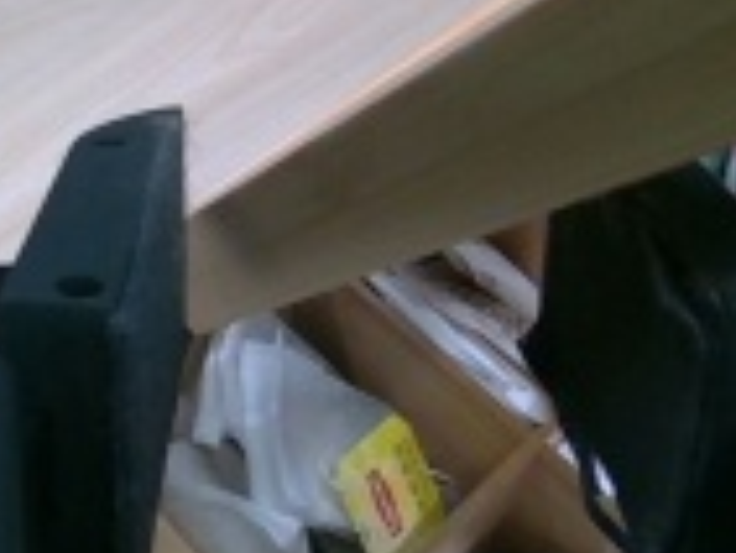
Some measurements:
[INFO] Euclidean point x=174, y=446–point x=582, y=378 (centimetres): 14.8
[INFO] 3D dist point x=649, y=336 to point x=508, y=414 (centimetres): 16.3
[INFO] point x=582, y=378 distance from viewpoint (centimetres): 10.0
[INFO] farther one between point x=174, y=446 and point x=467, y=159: point x=174, y=446
